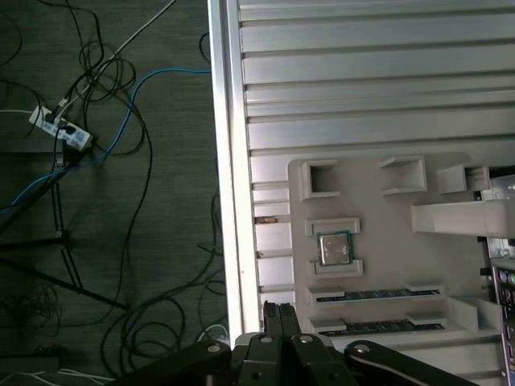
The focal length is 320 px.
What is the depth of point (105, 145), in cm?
122.9
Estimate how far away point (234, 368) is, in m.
0.105
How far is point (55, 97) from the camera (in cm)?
123.0
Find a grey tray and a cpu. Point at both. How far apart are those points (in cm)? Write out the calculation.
Grey tray: pixel (386, 233), depth ≈ 36.7 cm
Cpu: pixel (334, 248), depth ≈ 35.2 cm
Difference in the image plane ≈ 6.6 cm
Depth difference = 36.7 - 35.2 = 1.5 cm
Straight-line distance = √(difference in the image plane² + depth difference²) = √(6.6² + 1.5²) = 6.8 cm
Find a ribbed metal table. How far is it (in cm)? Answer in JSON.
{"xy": [362, 80], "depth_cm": 38.4}
